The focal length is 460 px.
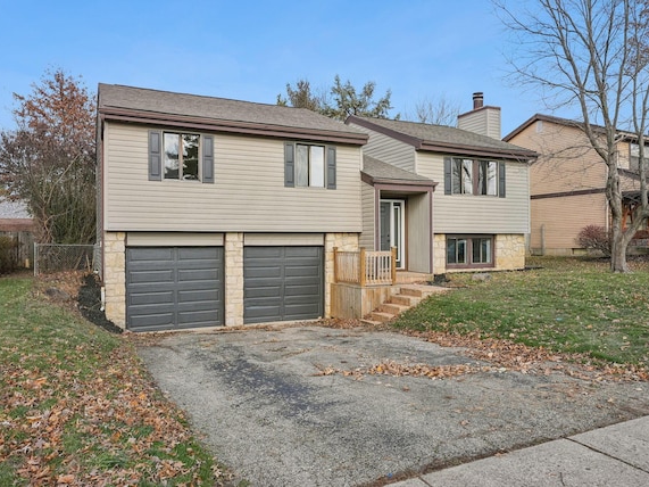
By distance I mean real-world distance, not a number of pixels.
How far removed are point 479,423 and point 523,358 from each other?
316 cm

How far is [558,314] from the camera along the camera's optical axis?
8918 millimetres

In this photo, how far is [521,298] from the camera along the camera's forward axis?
1031 centimetres

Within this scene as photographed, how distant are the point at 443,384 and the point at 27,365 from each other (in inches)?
199

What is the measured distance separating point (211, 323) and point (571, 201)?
730 inches

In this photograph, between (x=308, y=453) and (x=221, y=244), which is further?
(x=221, y=244)

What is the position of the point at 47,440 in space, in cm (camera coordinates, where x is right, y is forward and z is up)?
(-220, 365, -156)

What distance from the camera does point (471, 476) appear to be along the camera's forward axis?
3.38 meters

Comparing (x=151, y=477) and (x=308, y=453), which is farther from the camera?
(x=308, y=453)

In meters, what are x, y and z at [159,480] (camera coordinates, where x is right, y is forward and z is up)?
(-1.15, 3.23, -1.66)

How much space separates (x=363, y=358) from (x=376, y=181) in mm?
6661

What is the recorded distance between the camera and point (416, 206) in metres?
14.5

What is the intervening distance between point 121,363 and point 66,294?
4836mm

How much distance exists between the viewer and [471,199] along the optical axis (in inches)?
606

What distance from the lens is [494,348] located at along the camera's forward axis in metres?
7.98

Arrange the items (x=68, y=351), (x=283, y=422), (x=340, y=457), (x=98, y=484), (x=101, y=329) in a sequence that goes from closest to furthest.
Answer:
(x=98, y=484) → (x=340, y=457) → (x=283, y=422) → (x=68, y=351) → (x=101, y=329)

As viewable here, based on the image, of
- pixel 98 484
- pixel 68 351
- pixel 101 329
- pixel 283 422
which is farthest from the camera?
pixel 101 329

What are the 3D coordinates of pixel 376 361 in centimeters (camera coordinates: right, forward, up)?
(82, 726, -184)

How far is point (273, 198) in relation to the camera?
12.3m

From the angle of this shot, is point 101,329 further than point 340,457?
Yes

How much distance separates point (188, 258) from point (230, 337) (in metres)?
2.56

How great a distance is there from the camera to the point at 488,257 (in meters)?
16.1

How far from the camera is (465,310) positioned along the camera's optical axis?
10.1 meters
